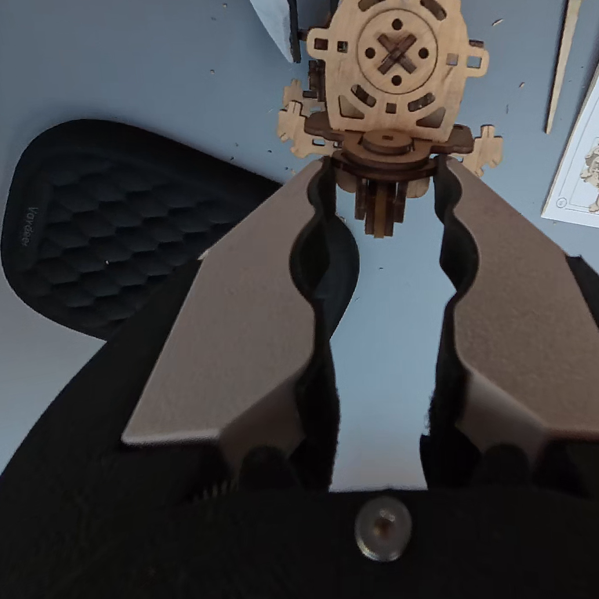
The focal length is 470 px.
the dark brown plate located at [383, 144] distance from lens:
4.9 inches
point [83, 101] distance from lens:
9.6 inches
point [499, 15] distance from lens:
7.4 inches
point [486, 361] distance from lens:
2.8 inches
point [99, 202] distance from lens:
10.1 inches
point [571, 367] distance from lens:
2.7 inches
